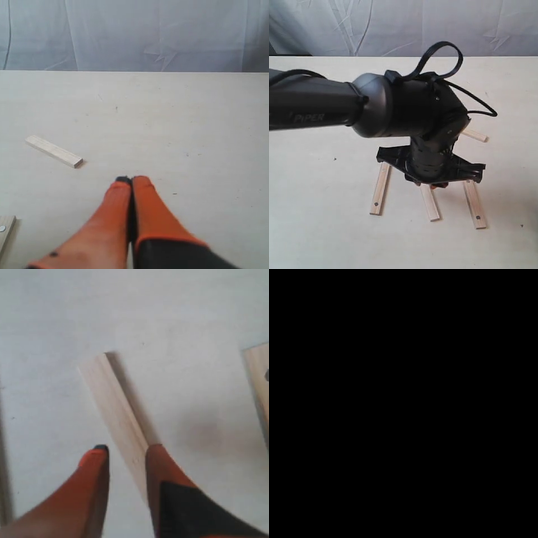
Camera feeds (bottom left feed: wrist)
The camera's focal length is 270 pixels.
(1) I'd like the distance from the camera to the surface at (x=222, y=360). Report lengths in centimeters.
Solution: Roughly 15.3 cm from the viewpoint.
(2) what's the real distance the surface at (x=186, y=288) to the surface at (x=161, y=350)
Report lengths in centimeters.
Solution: 3.5 cm or so.
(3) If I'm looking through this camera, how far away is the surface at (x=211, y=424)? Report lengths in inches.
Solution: About 6.2 in.
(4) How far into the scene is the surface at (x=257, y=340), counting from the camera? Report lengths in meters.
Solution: That's 0.151 m.
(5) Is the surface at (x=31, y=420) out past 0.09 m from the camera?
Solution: yes
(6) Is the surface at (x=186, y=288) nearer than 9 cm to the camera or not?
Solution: no
